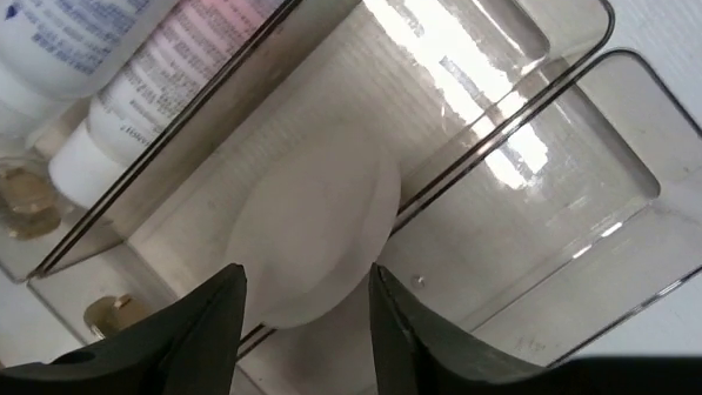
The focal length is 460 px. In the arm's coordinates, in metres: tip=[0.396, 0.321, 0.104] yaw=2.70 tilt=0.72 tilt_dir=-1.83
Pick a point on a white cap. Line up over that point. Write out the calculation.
White cap: at (84, 173)
Where the gripper would land: (310, 269)
Gap right in the image ≈ -0.108 m
Gap up in the image ≈ 0.029 m
Image right, in the arm's axes = (cos(yaw), sin(yaw)) = (cos(2.70), sin(2.70)) = (-0.904, 0.427)
Image up, in the arm's axes = (-sin(yaw), cos(yaw)) = (-0.427, -0.904)
Move = gap right × image right + gap up × image up = -0.108 × (-0.904, 0.427) + 0.029 × (-0.427, -0.904) = (0.085, -0.072) m
Target = tip + move = (0.396, 0.321) + (0.085, -0.072) = (0.481, 0.249) m
Distance to move = √(0.085² + (-0.072)²) = 0.111 m
Already lined up (within 0.02 m)? 0.111 ≥ 0.02, so no
